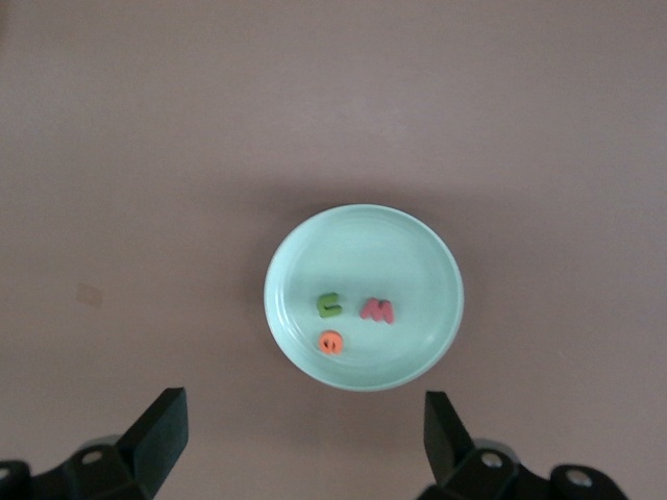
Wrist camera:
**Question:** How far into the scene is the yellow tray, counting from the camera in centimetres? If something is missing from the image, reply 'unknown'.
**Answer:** unknown

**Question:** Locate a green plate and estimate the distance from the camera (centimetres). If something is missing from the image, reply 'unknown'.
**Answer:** 355,245, 41.4 centimeters

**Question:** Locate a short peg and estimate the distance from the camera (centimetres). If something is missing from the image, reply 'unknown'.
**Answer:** unknown

